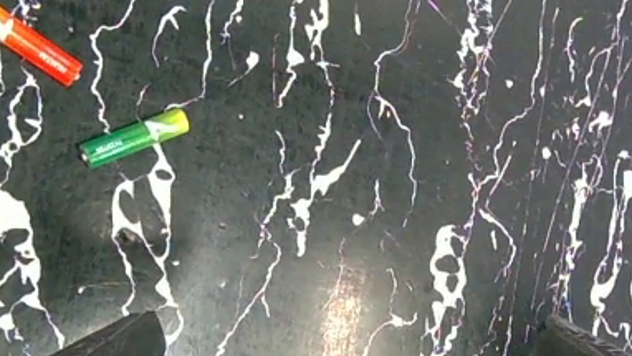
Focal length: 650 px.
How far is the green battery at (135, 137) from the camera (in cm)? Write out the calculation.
Real size ≈ 4.4 cm
Edge pixels: (82, 157), (187, 118)
Size in pixels = √((187 − 82)² + (157 − 118)²) = 112 px
Depth = focal length × real size / size in pixels = 650 × 4.4 / 112 = 25.5 cm
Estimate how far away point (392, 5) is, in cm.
32.5
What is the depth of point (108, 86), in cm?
25.8
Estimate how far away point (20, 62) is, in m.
0.242
